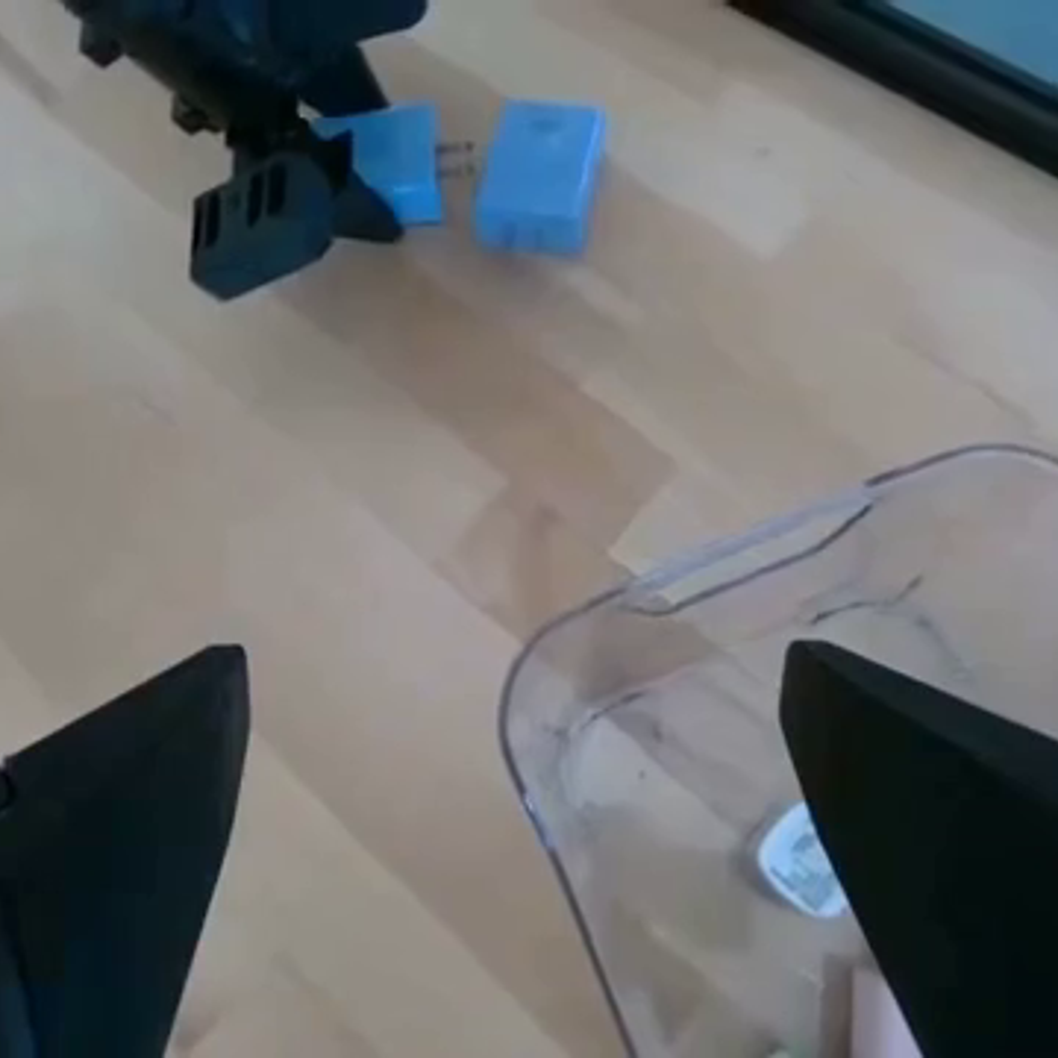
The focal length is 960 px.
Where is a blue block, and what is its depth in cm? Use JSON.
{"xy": [536, 195], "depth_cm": 39.1}
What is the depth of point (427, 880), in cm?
33.9
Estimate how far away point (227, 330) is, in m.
0.425
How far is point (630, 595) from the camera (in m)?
0.360
